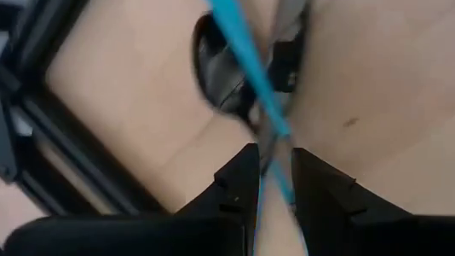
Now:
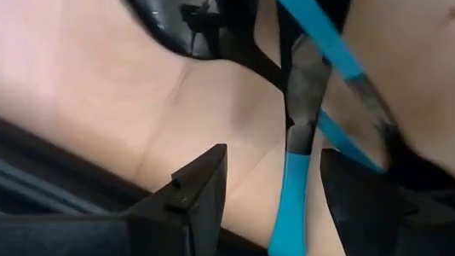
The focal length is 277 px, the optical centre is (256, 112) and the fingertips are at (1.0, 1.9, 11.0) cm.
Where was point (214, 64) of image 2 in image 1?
[229, 118]
